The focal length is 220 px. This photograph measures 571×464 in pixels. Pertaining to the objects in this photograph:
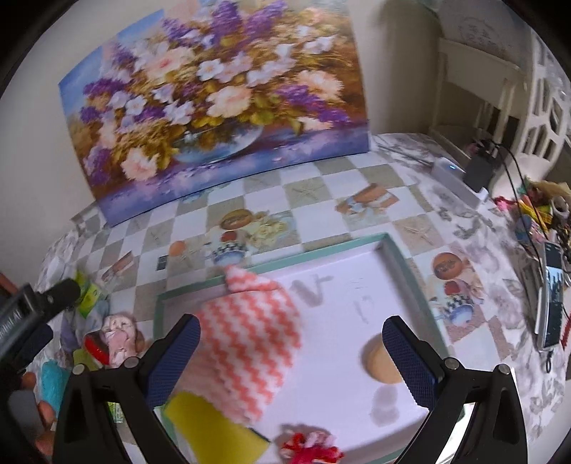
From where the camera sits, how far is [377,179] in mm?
331

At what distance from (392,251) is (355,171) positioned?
0.177 meters

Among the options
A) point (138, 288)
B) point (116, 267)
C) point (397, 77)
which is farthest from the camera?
point (397, 77)

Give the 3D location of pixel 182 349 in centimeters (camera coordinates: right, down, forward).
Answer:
(-4.8, 4.4, 8.2)

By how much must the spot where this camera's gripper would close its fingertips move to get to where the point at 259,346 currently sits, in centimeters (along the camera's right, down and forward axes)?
(-2.8, 4.9, 5.5)

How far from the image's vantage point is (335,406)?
6.68 inches

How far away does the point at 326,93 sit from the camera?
30.4 centimetres

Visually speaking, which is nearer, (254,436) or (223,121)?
(254,436)

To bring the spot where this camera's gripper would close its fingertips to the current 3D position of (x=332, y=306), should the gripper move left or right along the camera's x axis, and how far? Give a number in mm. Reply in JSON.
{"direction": "right", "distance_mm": 45}

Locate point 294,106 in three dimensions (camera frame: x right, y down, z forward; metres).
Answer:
(0.008, -0.247, 0.314)

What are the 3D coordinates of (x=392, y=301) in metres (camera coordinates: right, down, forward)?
(0.115, 0.055, 0.221)

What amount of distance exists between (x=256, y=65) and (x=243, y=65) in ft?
0.073

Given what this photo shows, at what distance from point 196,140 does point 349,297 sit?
1.137 feet

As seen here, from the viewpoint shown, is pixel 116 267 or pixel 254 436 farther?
pixel 116 267

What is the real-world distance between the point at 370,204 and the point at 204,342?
0.281m

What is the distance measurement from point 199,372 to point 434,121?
70.3cm

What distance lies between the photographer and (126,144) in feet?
0.944

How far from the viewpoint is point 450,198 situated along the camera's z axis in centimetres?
29.5

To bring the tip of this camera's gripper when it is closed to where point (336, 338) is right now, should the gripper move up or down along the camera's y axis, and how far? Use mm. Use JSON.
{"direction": "down", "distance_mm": 53}

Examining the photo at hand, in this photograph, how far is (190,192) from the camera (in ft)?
1.242

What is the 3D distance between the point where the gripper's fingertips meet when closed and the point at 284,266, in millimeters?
119

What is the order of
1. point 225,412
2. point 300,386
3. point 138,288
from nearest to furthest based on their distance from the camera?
point 225,412 < point 300,386 < point 138,288

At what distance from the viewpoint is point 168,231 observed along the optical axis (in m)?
0.333

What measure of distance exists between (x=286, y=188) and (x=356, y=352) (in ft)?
0.857

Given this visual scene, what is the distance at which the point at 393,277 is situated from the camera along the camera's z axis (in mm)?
235

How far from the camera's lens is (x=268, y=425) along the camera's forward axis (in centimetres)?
16.5

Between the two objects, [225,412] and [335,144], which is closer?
[225,412]
